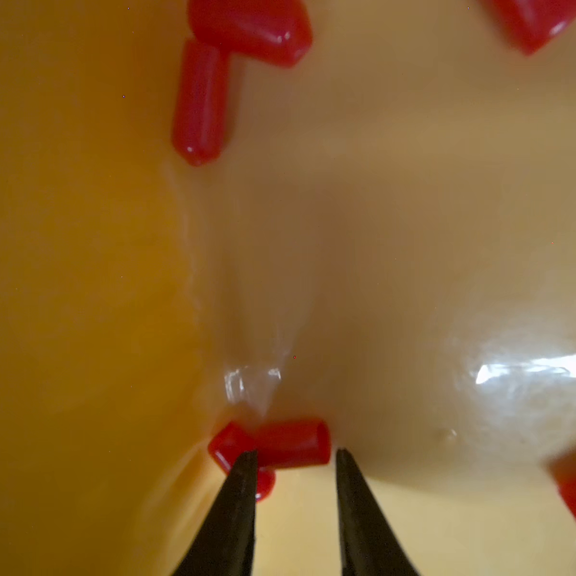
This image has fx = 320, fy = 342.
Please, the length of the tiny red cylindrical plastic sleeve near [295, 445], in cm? 2
